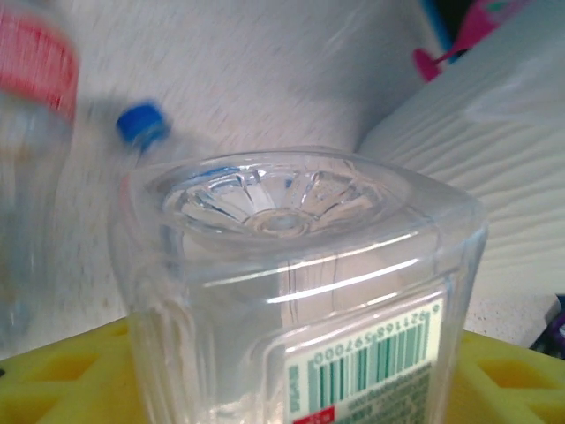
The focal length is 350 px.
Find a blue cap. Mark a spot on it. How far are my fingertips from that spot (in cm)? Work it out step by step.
Where the fingertips would meet: pixel (287, 337), depth ≈ 9.3 cm
Blue cap: pixel (144, 118), depth ≈ 21.3 cm
Forward = object depth − fingertip depth = 21.3 − 9.3 = 12.0 cm
Right of the fingertips ≈ -8.7 cm
Down from the fingertips ≈ -9.2 cm
Distance = √(forward² + right² + down²) = √(12.0² + (-8.7)² + (-9.2)²) = 17.4 cm
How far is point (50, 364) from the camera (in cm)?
6.9
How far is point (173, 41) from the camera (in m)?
0.30
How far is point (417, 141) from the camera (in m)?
0.30
